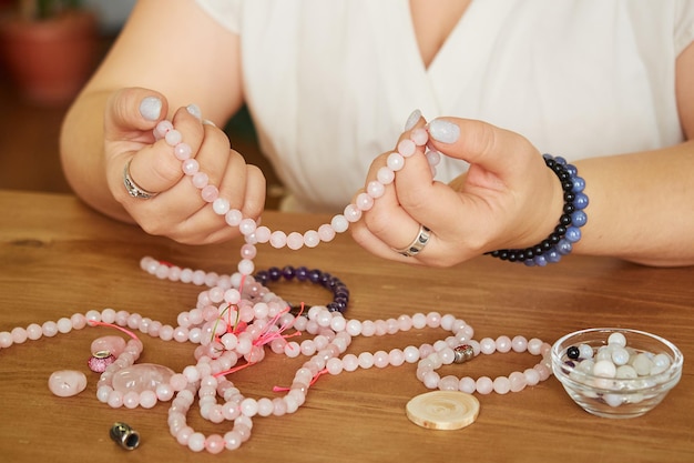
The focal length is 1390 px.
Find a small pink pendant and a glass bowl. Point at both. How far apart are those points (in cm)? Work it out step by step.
Small pink pendant: pixel (141, 378), depth: about 65.8 cm
Glass bowl: pixel (616, 370), depth: about 63.4 cm
Offset in the image plane: about 22.1 cm
Depth offset = 65.8 - 63.4 = 2.4 cm
Total distance = sqrt(offset in the image plane^2 + depth offset^2) = sqrt(22.1^2 + 2.4^2) = 22.2 cm
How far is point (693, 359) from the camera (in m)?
0.68
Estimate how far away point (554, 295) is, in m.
0.75
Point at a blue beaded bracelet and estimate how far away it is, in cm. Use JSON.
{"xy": [564, 224], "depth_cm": 73.3}
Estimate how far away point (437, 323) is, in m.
0.72
